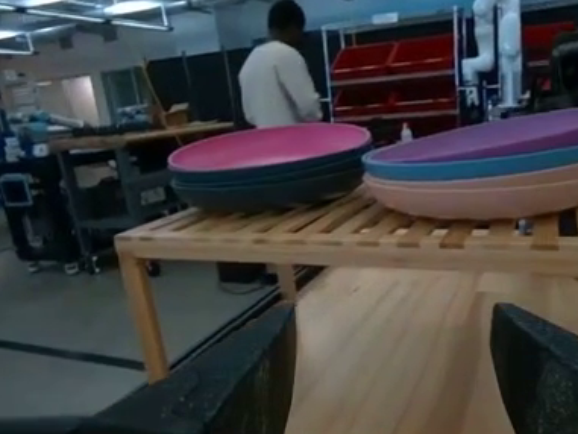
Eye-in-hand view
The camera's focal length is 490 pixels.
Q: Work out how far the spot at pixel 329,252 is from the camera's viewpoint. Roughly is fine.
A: 1 foot
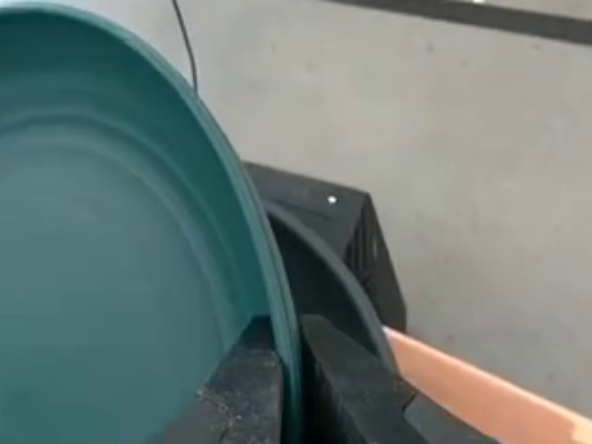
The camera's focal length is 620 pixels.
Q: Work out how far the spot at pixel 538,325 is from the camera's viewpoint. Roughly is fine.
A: 4 feet
